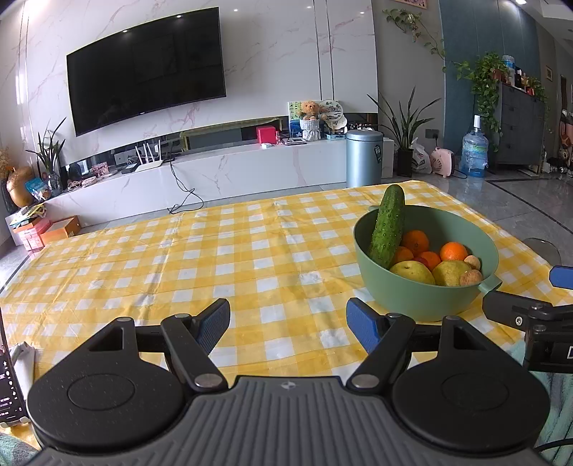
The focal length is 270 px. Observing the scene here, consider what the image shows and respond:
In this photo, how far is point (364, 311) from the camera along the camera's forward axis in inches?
4.68

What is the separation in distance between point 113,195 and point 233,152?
931mm

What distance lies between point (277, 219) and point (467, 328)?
19.03 inches

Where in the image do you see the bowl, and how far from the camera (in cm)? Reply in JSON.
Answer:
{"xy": [422, 297], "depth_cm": 24.0}

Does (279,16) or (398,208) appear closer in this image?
(398,208)

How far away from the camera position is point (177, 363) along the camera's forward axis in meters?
0.068

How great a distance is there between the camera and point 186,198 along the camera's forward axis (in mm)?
1745

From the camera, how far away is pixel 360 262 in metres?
0.303

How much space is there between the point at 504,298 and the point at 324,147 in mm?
1800

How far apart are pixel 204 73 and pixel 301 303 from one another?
177.1cm

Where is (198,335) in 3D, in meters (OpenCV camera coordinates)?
(-0.037, 0.040, 0.102)

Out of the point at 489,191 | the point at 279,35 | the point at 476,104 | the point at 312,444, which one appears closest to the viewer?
the point at 312,444

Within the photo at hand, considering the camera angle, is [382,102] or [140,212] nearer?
[140,212]

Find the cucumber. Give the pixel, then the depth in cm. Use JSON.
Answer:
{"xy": [388, 226], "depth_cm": 32.1}

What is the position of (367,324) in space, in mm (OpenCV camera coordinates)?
(35, 37, 109)

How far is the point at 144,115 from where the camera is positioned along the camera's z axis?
5.297ft

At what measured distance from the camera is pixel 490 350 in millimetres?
62

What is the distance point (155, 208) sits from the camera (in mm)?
1721

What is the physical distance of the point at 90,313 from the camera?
326 millimetres
